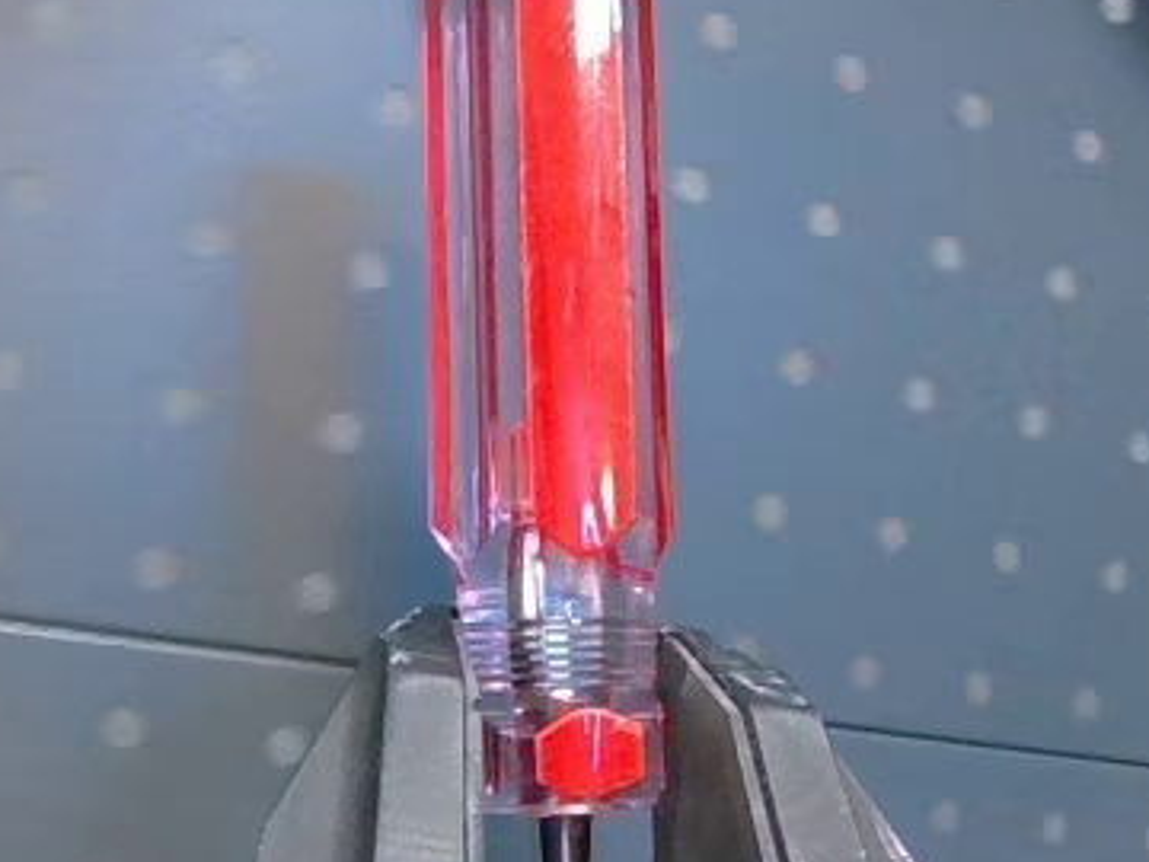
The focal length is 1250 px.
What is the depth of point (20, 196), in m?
0.174
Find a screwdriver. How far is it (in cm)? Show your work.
Location: (550, 483)
Edge pixels: (428, 467), (668, 464)
Size in pixels = sqrt((668 - 428)^2 + (467 - 464)^2) = 240 px
Real size ≈ 3.5 cm
Distance from the camera = focal length * real size / size in pixels = 1250 * 3.5 / 240 = 18.2 cm
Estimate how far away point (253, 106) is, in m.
0.182
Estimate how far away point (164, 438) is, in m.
0.180
